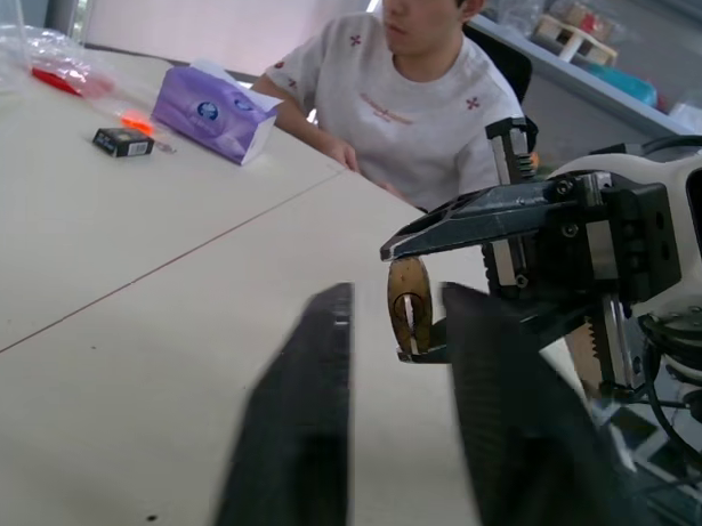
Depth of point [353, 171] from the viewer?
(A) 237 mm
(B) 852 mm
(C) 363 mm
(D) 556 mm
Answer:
(B) 852 mm
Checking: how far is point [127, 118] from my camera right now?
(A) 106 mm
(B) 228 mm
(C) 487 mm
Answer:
(C) 487 mm
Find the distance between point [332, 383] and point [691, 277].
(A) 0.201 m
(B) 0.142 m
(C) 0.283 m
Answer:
(B) 0.142 m
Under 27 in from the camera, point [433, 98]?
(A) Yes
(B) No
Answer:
(B) No
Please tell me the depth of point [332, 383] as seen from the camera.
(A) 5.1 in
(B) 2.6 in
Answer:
(B) 2.6 in
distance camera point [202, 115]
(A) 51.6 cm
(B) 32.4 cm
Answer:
(A) 51.6 cm
